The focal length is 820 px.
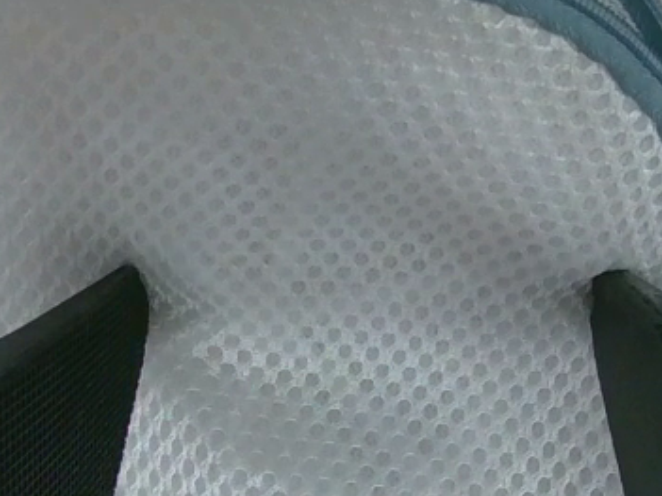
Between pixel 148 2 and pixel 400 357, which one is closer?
pixel 148 2

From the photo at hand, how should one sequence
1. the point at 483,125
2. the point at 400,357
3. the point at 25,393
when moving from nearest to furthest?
the point at 25,393 → the point at 483,125 → the point at 400,357

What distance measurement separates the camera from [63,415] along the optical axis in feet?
0.368

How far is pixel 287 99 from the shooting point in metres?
0.124

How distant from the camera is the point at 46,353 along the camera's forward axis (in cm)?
10.7

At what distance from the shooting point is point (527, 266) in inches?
5.32

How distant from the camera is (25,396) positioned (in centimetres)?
10.1

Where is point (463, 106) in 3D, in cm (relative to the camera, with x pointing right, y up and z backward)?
(2.0, 2.1, -12.1)

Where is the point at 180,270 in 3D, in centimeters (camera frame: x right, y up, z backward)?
(-2.5, -0.4, -14.0)

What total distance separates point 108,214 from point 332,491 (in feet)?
0.207

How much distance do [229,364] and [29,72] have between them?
5.9 cm

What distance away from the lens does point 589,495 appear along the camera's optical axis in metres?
0.144

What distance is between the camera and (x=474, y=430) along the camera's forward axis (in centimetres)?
14.6

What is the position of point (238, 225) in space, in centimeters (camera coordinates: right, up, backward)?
(-1.5, 0.4, -13.5)

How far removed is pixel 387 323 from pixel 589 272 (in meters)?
0.035

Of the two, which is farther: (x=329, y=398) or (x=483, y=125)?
(x=329, y=398)

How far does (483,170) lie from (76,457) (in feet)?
0.238

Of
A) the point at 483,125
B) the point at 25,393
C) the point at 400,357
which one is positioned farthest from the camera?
the point at 400,357

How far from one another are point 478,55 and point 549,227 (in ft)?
0.103

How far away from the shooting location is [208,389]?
0.480 ft

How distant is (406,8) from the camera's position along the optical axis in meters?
0.115

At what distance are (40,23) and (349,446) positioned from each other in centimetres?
8.7
